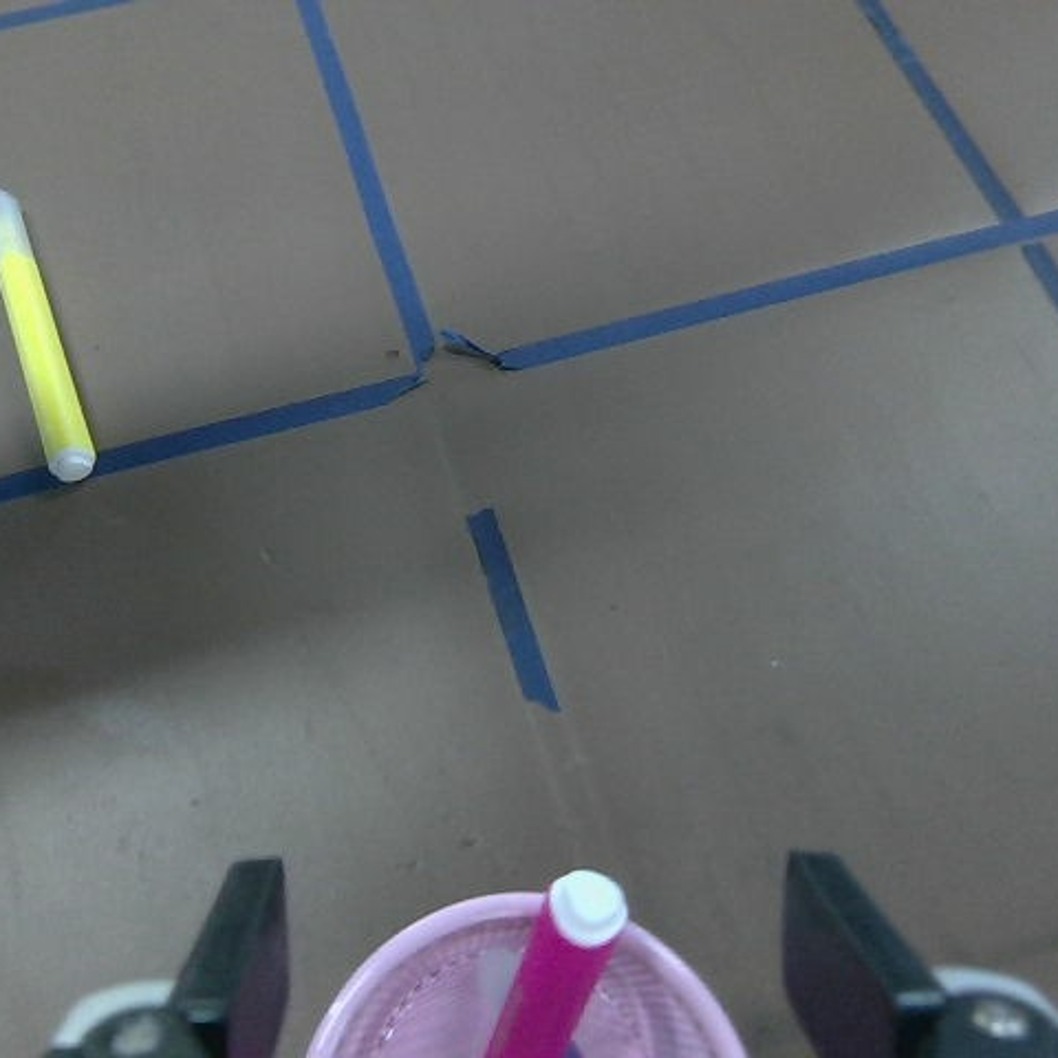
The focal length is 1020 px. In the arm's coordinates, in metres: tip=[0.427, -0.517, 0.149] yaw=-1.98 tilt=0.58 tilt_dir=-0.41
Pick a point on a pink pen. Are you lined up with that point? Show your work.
Pink pen: at (580, 920)
Going straight down, the gripper lands at: (518, 942)
Offset right in the image ≈ 0.011 m
Offset up in the image ≈ 0.002 m
Image right, in the arm's axes = (cos(yaw), sin(yaw)) = (cos(-1.98), sin(-1.98)) = (-0.398, -0.917)
Image up, in the arm's axes = (-sin(yaw), cos(yaw)) = (0.917, -0.398)
Move = offset right × image right + offset up × image up = 0.011 × (-0.398, -0.917) + 0.002 × (0.917, -0.398) = (-0.003, -0.011) m
Target = tip + move = (0.427, -0.517) + (-0.003, -0.011) = (0.424, -0.528) m
Length of the move = √((-0.003)² + (-0.011)²) = 0.011 m
Lined up (within 0.02 m)? 0.011 < 0.02, so yes
